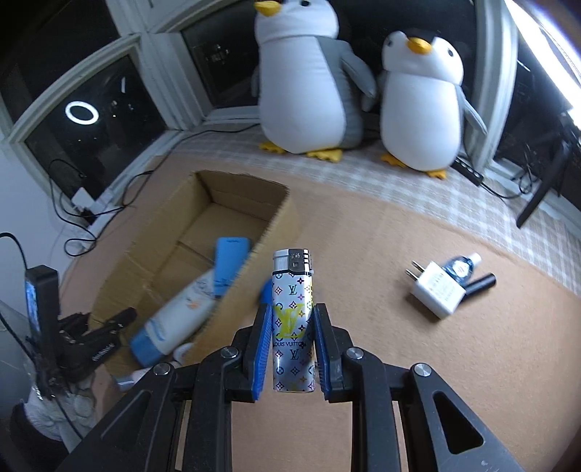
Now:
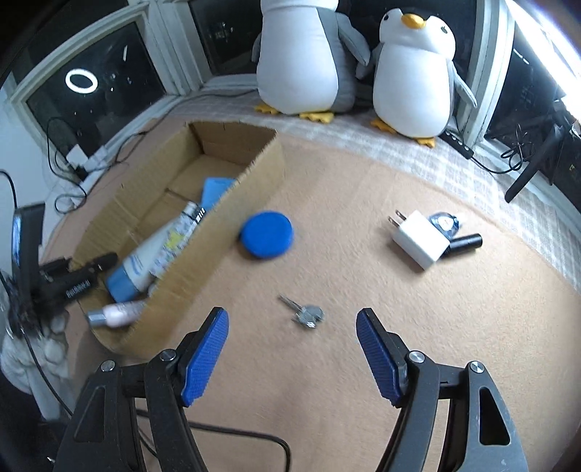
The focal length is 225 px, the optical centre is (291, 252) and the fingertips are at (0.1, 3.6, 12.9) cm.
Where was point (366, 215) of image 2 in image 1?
[384, 268]
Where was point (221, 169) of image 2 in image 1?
[233, 222]
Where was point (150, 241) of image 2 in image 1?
[170, 306]
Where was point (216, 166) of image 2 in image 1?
[227, 216]
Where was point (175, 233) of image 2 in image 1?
[195, 301]
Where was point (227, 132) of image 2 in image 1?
[237, 184]
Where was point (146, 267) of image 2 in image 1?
[170, 332]
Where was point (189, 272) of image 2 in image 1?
[214, 342]
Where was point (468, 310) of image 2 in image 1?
[482, 351]
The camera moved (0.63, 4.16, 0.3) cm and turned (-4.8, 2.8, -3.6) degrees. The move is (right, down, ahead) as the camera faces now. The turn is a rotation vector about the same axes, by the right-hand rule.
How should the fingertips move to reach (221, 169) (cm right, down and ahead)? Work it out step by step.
In image 1: (233, 222)
Lens distortion: too large to triangulate
Depth by eye ≈ 27.8 cm
Right of the camera ≈ -9.4 cm
Down from the camera ≈ -11.1 cm
From the fingertips = (right, down, depth) - fingertips = (-9.4, -11.1, 27.8) - (0.1, 3.6, 12.9) = (-9.5, -14.7, 14.9) cm
Between the fingers? no
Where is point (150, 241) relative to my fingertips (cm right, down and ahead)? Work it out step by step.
In image 1: (170, 306)
Lens distortion: too large to triangulate
Depth by eye ≈ 20.3 cm
Right of the camera ≈ -14.7 cm
Down from the camera ≈ -1.1 cm
From the fingertips = (right, down, depth) - fingertips = (-14.7, -1.1, 20.3) - (0.1, 3.6, 12.9) = (-14.8, -4.7, 7.4) cm
Between the fingers? no
